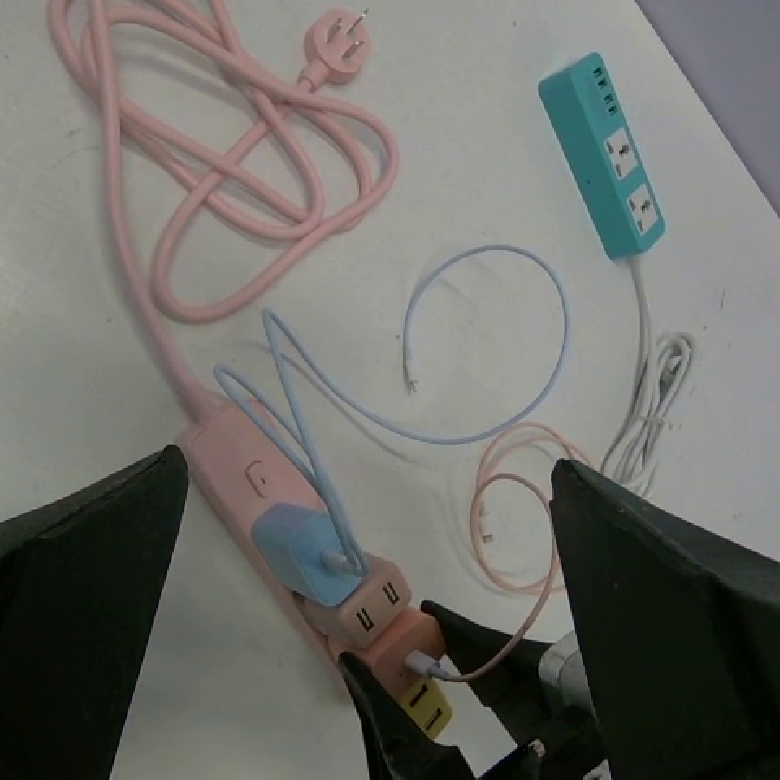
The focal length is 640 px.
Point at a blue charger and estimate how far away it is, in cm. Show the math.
Pixel: (580, 98)
Endpoints: (568, 69), (643, 250)
Span in pixels = sqrt((643 - 568)^2 + (250 - 69)^2) = 196 px
Real span ≈ 15.4 cm
Depth = focal length * real span / span in pixels = 640 * 15.4 / 196 = 50.3 cm
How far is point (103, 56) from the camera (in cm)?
27.2
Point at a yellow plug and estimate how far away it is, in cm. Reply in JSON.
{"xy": [424, 702], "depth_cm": 31.7}
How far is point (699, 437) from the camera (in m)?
0.628
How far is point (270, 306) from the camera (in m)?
0.353
